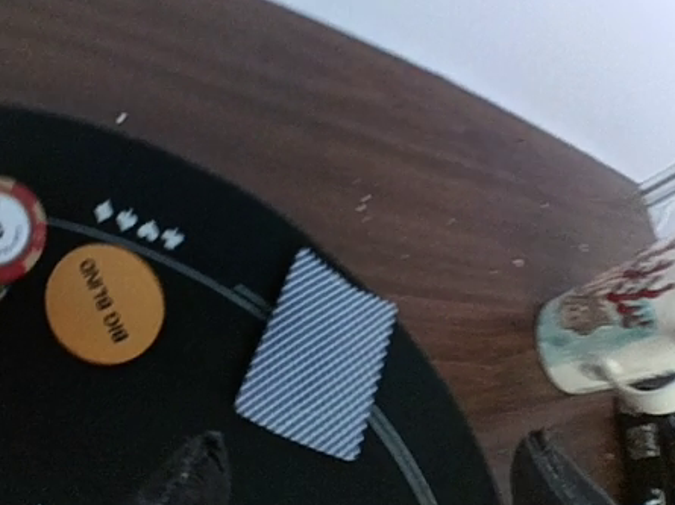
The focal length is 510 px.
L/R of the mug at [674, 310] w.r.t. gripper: Right.
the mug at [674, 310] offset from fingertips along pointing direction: 14.3 centimeters.
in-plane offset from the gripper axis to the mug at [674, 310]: 17.3 centimeters right and 7.4 centimeters down.
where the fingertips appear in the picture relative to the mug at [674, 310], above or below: Below.
